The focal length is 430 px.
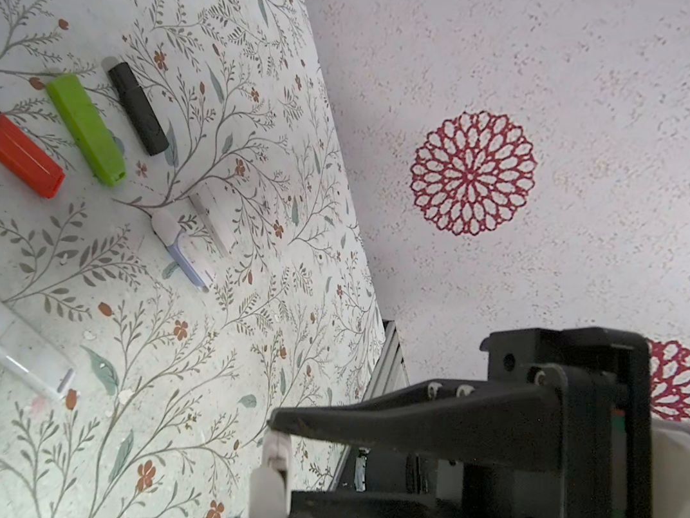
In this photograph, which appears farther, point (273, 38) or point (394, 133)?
point (394, 133)

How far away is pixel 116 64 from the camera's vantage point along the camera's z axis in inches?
10.01

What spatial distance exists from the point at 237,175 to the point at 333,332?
0.224 metres

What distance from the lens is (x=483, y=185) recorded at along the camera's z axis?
28.05 inches

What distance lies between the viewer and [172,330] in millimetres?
258

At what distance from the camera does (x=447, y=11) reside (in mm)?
654

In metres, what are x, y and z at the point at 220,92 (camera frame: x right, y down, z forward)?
(-0.106, -0.129, 0.359)

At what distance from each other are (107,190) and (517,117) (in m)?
0.595

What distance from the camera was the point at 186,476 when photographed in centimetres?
24.6

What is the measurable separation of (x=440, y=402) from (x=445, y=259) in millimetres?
646

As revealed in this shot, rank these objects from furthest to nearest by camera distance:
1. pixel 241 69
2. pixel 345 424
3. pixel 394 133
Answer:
pixel 394 133 → pixel 241 69 → pixel 345 424

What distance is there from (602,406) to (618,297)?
674 millimetres

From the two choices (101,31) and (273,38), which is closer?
(101,31)

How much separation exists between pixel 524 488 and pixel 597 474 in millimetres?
19

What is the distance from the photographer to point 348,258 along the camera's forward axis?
0.591m

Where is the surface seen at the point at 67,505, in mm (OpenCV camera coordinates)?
(-129, 108, 176)

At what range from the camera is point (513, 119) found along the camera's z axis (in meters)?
0.676

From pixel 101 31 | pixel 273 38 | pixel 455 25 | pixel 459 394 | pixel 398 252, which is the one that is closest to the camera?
pixel 459 394

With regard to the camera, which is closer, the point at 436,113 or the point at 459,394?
the point at 459,394

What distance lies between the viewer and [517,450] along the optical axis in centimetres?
12.4

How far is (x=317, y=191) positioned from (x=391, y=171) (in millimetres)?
240

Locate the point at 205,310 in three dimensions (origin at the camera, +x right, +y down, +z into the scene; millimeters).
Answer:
(-100, 34, 291)

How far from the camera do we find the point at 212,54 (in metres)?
0.358
